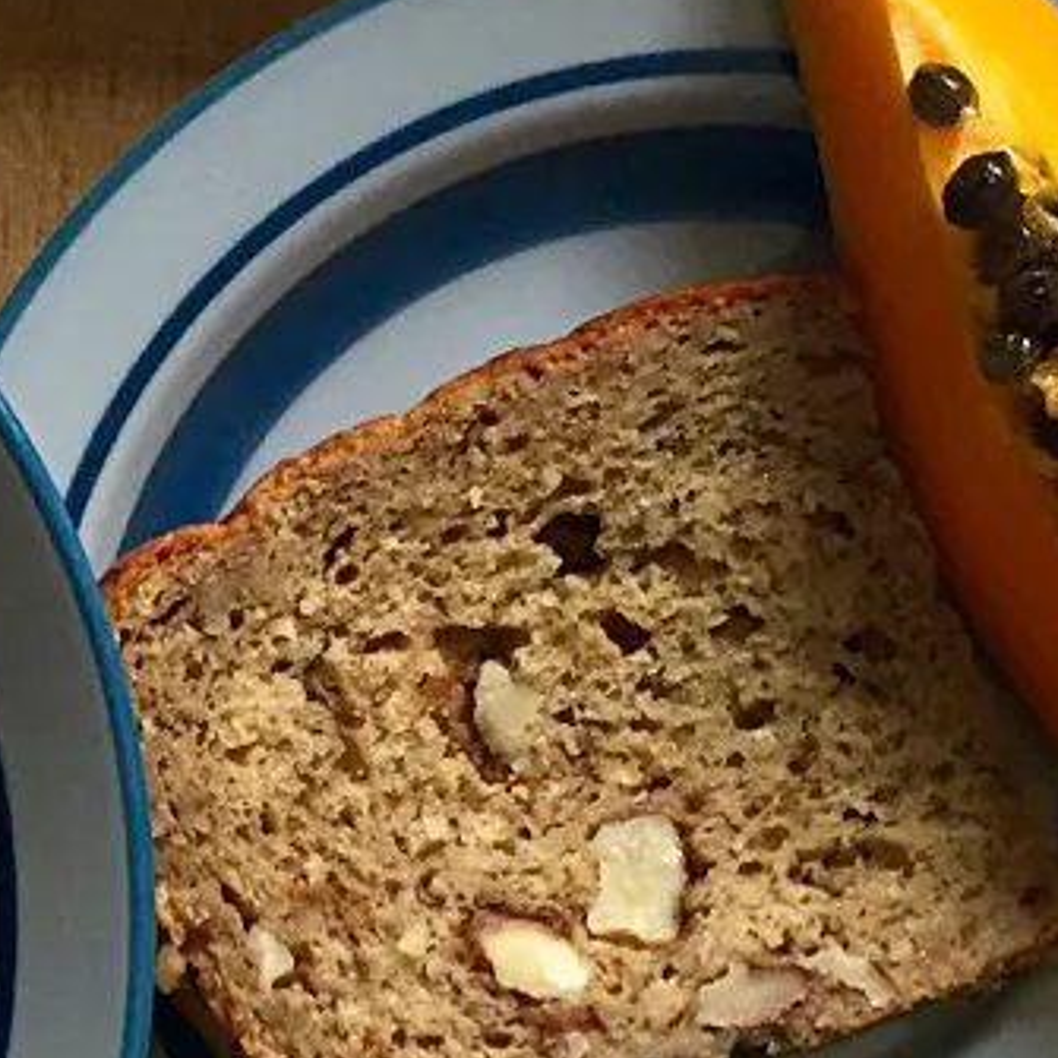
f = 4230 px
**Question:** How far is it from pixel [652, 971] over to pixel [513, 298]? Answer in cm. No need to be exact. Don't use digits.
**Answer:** seven centimetres

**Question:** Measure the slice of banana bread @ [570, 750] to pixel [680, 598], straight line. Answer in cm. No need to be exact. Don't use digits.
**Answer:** two centimetres

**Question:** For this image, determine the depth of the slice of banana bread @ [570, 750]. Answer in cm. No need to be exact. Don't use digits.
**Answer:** forty-five centimetres

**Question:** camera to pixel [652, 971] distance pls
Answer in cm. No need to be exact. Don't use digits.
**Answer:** forty-four centimetres

